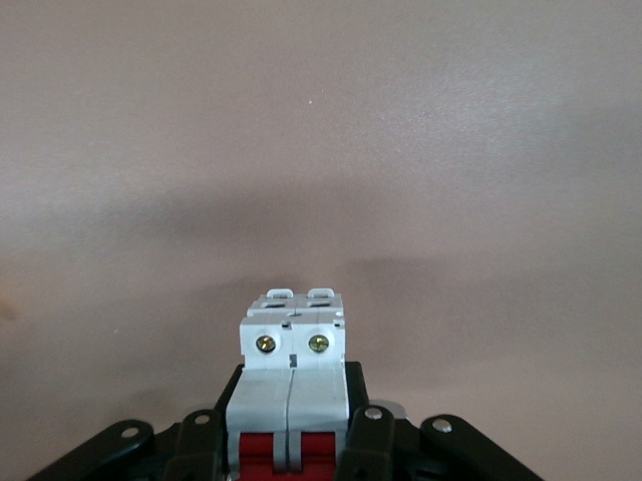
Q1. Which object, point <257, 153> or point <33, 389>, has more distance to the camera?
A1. point <33, 389>

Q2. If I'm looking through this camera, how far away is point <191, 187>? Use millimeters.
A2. ~215 mm

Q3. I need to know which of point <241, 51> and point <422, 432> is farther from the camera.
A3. point <241, 51>

